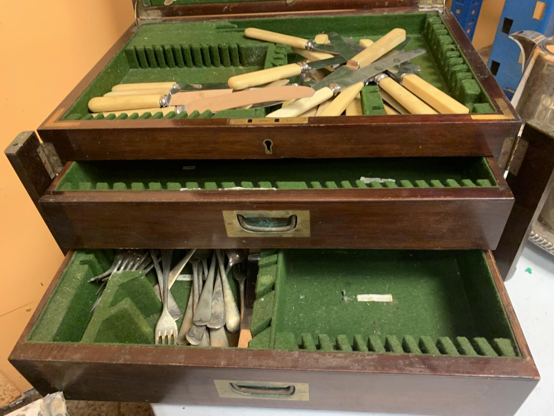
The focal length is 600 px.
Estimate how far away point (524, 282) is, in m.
0.68
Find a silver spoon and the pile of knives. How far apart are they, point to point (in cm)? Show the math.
Silver spoon: at (229, 299), depth ~ 63.9 cm
Pile of knives: at (313, 88), depth ~ 62.6 cm
Difference across the image ~ 24.0 cm
Depth difference = 63.9 - 62.6 = 1.3 cm
Distance = sqrt(difference across the image**2 + depth difference**2) = sqrt(24.0**2 + 1.3**2) = 24.0 cm
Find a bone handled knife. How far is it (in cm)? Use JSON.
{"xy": [149, 100], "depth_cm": 64.2}
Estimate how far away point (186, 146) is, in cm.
58.7
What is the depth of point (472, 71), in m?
0.62
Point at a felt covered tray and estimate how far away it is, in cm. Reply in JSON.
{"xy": [276, 203], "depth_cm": 54.8}
